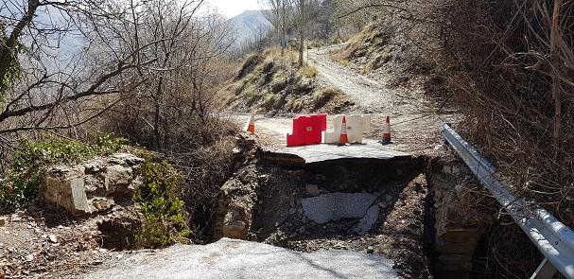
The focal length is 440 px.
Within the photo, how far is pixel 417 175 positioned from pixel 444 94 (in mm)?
1864

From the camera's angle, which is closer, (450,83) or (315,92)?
(450,83)

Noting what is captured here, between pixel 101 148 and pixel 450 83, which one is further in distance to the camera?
pixel 101 148

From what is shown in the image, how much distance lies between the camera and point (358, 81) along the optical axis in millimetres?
20547

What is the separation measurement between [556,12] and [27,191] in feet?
21.8

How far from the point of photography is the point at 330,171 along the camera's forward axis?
8172mm

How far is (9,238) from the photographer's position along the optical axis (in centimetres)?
511

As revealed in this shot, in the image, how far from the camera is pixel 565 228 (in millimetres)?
2896

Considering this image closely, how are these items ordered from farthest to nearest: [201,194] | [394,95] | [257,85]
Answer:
[257,85] > [394,95] > [201,194]

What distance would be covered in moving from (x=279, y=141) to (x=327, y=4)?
45.2 metres

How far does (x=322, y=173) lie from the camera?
26.9 feet

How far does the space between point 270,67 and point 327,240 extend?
21.8 m

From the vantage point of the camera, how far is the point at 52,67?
5758 mm

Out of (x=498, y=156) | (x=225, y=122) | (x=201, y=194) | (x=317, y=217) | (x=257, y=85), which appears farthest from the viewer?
(x=257, y=85)

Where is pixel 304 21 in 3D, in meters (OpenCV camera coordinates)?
(1.09, -7.56, 28.27)

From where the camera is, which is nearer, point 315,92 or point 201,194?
point 201,194

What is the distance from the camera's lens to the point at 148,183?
789cm

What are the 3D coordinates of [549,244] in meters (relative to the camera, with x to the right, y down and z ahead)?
(1.82, 0.73, 3.07)

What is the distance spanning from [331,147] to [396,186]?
2058 millimetres

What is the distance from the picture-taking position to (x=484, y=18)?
5262 millimetres

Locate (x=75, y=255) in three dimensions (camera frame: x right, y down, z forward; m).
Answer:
(-2.45, 1.35, 5.11)

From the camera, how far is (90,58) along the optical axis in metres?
7.14

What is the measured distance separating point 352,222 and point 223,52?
7.20 meters
